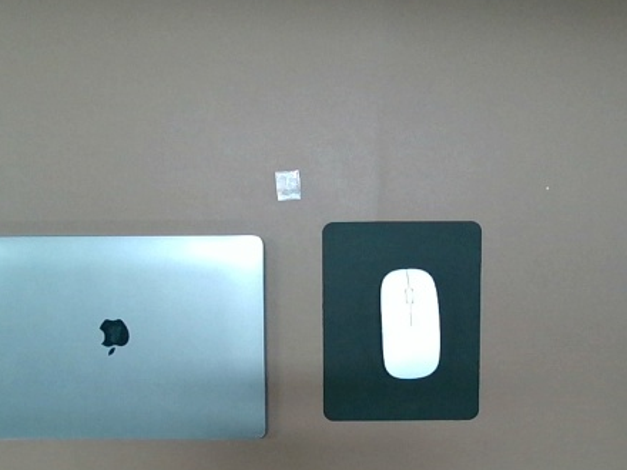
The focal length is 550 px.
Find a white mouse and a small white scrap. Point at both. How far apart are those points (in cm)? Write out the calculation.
White mouse: pixel (409, 299), depth ≈ 56.8 cm
Small white scrap: pixel (285, 178), depth ≈ 56.1 cm
Gap in the image plane ≈ 17.7 cm
Depth gap = 56.8 - 56.1 = 0.7 cm
Total distance = √(gap in the image plane² + depth gap²) = √(17.7² + 0.7²) = 17.7 cm
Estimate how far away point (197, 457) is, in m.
0.585
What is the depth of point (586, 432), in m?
0.578
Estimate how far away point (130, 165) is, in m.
0.562
